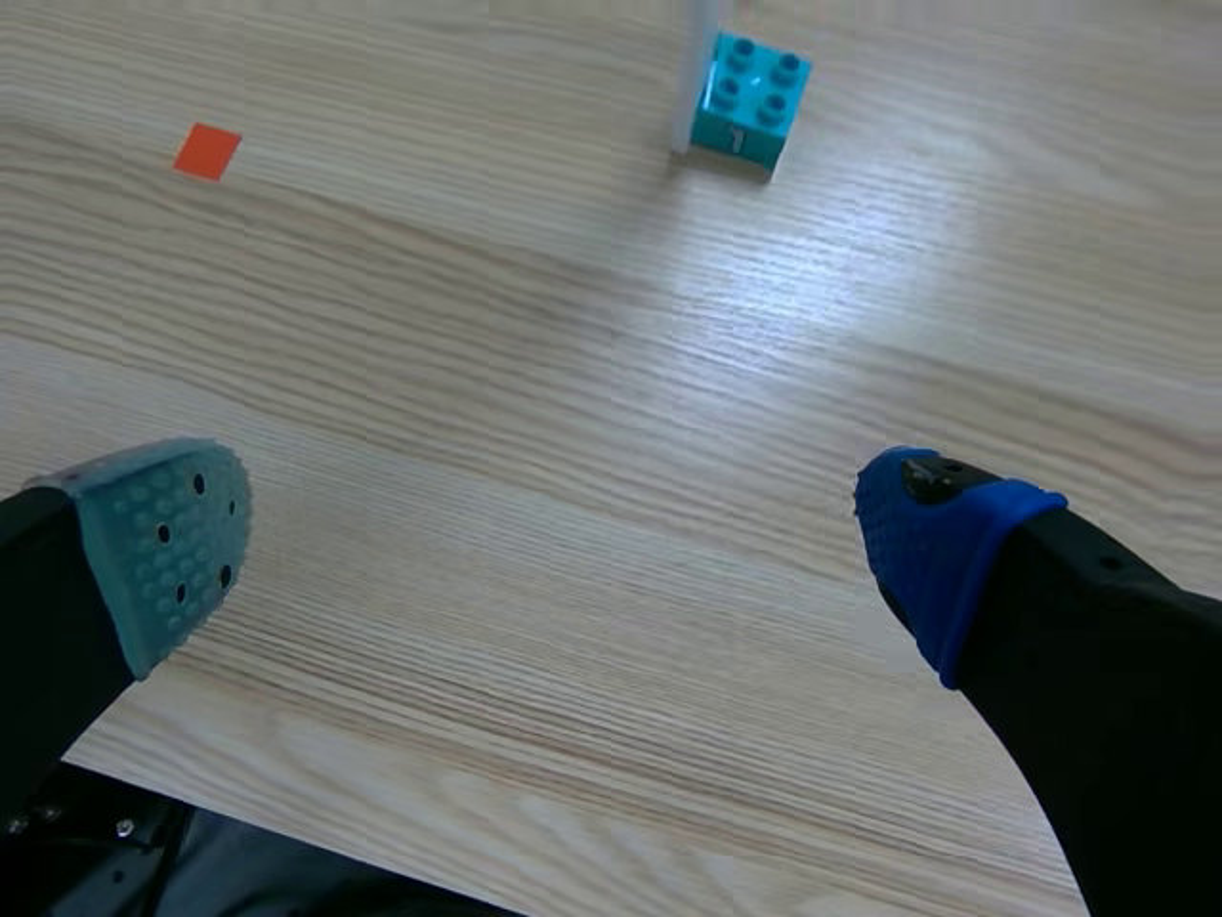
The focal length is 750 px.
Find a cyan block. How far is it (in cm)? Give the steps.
Location: (749, 104)
Edge pixels: (706, 85), (794, 115)
Span in pixels = √((794 − 706)² + (115 − 85)²) = 93 px
Physical span ≈ 3.2 cm
Distance = focal length × physical span ÷ span in pixels = 750 × 3.2 ÷ 93 = 25.8 cm
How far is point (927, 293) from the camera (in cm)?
26.3
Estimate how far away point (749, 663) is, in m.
0.235
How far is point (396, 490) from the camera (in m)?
0.248
